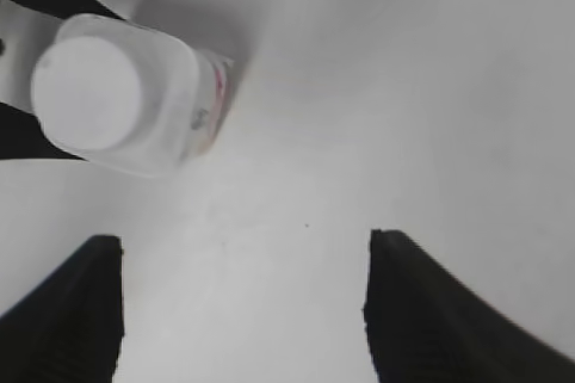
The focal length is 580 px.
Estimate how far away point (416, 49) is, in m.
0.291
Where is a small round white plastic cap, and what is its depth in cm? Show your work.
Pixel: (87, 96)
Edge pixels: (87, 36), (87, 149)
Size in the image = 149 - 36 = 113 px
Physical size ~ 3.7 cm
Distance = focal length * physical size / size in the image = 580 * 3.7 / 113 = 19.0 cm
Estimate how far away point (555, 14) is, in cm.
28.1
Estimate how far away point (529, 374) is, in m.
0.072
